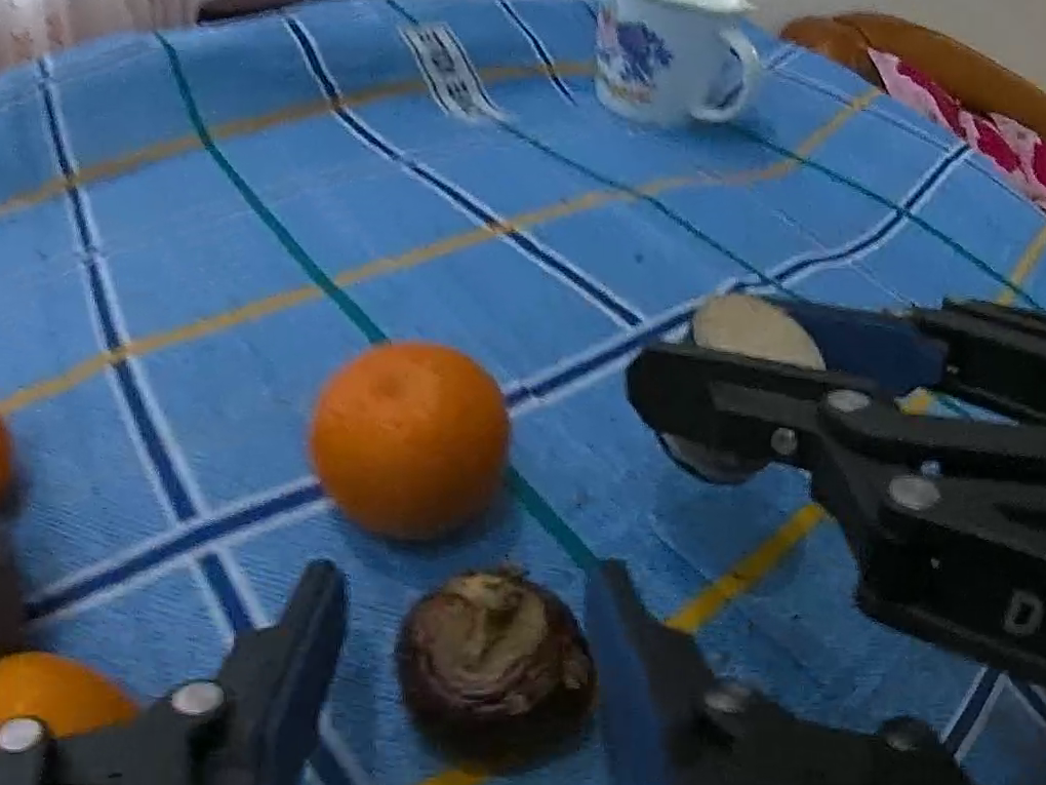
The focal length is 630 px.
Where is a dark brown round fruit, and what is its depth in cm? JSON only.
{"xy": [495, 667], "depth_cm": 10.8}
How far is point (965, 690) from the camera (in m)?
0.118
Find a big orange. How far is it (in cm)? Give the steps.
Position in the image: (408, 436)
Endpoints: (400, 539), (417, 343)
Size in the image = sqrt((417 - 400)^2 + (539 - 343)^2) = 197 px
True size: about 4.5 cm
Distance from the camera = focal length * true size / size in the image = 630 * 4.5 / 197 = 14.4 cm
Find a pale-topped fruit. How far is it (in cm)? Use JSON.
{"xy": [757, 330], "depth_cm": 12.7}
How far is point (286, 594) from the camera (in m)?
0.136
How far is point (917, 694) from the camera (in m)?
0.119
